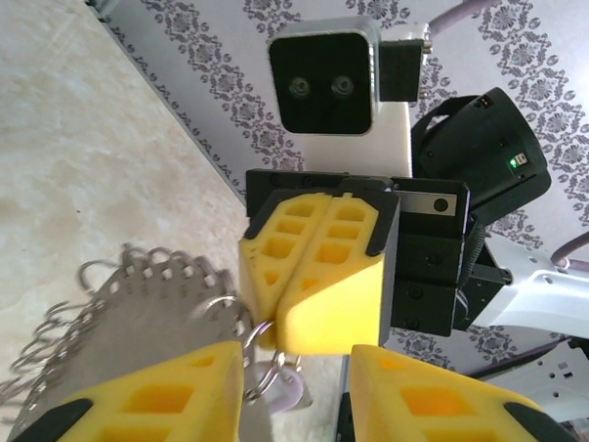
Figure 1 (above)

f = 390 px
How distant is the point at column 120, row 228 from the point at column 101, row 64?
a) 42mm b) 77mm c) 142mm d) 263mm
d

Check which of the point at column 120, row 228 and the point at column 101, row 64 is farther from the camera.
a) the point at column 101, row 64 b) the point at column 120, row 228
a

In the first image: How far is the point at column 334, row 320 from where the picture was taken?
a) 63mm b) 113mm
b

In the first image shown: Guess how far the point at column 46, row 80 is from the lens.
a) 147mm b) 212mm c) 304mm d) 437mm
d

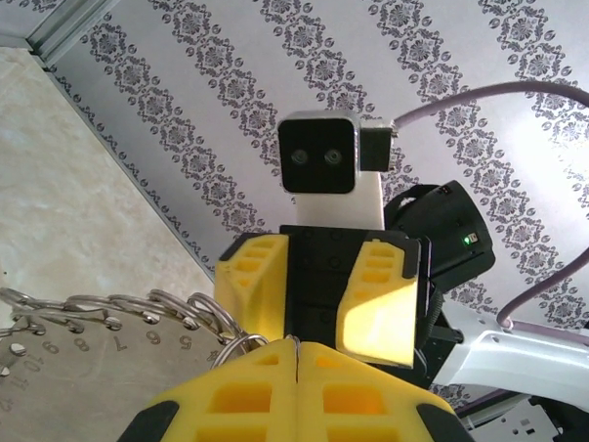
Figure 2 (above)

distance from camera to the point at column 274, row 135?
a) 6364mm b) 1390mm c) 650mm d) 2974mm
c

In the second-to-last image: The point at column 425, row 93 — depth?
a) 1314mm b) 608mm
b

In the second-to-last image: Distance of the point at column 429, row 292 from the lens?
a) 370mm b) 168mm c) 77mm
b

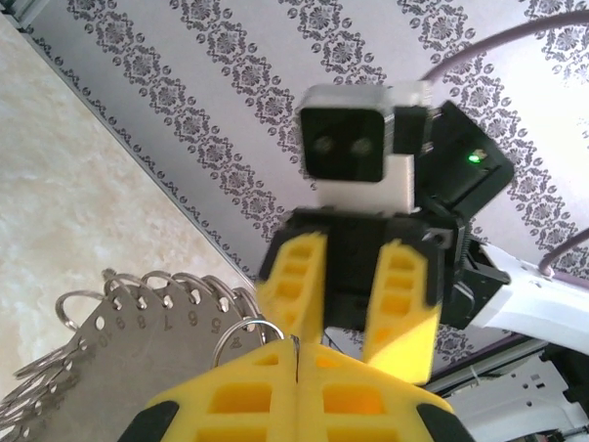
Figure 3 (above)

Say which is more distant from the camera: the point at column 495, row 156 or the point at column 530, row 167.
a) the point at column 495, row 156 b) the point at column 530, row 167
b

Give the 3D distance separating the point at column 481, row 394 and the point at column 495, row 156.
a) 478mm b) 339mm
b

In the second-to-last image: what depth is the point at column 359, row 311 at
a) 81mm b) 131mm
b

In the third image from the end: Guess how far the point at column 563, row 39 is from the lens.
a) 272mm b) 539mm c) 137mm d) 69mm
b

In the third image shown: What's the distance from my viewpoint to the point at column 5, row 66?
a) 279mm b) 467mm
b

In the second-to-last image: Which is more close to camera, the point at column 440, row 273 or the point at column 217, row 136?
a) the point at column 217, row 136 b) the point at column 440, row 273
b

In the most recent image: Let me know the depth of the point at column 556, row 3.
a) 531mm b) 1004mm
a

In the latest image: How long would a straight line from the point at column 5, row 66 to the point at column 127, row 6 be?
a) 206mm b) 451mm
a

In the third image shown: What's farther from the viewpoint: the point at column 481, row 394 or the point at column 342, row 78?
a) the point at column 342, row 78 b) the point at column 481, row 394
a

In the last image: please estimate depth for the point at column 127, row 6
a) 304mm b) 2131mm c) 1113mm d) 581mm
d

